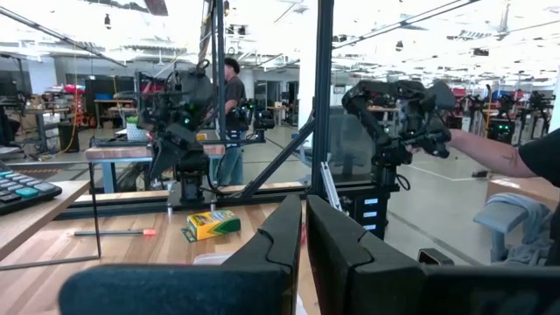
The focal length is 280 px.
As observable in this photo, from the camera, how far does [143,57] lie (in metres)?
4.076

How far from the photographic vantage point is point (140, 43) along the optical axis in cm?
395.7

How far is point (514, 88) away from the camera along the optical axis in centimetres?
415.6

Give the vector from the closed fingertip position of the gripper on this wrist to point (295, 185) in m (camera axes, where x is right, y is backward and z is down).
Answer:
(0.031, -0.776, 0.059)

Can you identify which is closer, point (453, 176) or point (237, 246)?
point (237, 246)

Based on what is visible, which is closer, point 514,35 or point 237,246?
point 237,246

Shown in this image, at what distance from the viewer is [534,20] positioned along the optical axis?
3.805 m

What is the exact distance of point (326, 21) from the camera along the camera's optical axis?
2.280 feet

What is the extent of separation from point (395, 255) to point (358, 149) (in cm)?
258.6

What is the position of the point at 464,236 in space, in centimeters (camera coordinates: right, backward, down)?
(148.7, -229.3, 62.6)

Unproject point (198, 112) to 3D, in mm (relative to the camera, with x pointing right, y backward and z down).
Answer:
(-173, -583, -98)

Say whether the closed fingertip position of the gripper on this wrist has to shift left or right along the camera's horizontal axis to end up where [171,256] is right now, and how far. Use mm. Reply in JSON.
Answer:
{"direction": "left", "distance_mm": 210}

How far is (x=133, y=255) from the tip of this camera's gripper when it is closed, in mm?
511

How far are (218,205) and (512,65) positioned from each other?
516.9cm

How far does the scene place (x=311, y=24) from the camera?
12.827 feet

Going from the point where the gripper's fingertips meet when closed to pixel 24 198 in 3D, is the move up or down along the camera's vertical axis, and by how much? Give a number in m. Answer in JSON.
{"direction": "down", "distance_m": 0.029}

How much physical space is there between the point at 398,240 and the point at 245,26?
3.362m

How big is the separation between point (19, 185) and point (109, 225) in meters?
0.278

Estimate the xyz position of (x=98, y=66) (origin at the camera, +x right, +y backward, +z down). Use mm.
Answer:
(-2651, -4052, -1357)

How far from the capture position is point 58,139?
3.994 metres

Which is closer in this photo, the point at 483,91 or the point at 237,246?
the point at 237,246

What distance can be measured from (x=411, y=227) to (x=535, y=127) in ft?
10.096

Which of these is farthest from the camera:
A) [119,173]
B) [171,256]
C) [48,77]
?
[48,77]

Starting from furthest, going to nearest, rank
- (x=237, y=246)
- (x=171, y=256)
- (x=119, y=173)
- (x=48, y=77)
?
(x=48, y=77) → (x=119, y=173) → (x=237, y=246) → (x=171, y=256)

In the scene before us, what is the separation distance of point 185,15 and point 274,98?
1.664 metres

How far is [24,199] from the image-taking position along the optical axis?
0.352 m

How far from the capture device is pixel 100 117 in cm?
411.4
